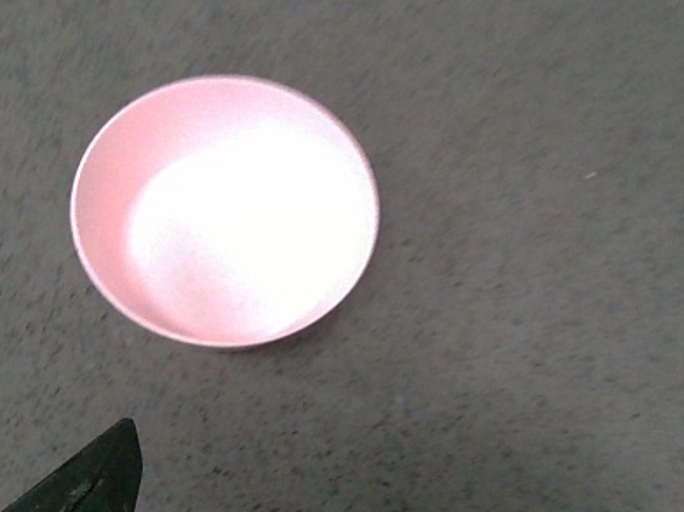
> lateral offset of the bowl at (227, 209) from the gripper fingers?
6.7 centimeters left
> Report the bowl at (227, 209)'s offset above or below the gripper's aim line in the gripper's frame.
6.4 centimeters down
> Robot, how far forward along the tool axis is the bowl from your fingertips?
22.2 centimeters
